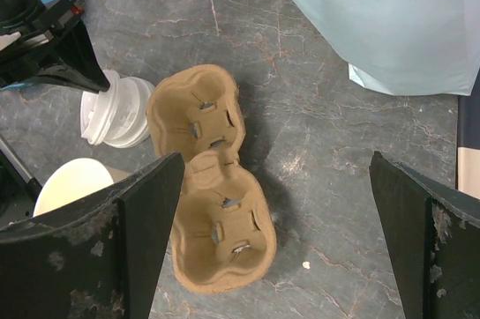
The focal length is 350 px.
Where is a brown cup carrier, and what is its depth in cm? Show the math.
Location: (222, 233)
Edge pixels: (192, 68), (231, 289)
Apparent size = sqrt((231 - 192)^2 + (289 - 68)^2) = 224 px
Actual size: about 21.1 cm
Distance from the camera = focal length * actual size / apparent size = 350 * 21.1 / 224 = 33.0 cm
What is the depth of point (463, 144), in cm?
30.0
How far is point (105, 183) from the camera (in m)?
0.279
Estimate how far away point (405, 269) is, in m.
0.110
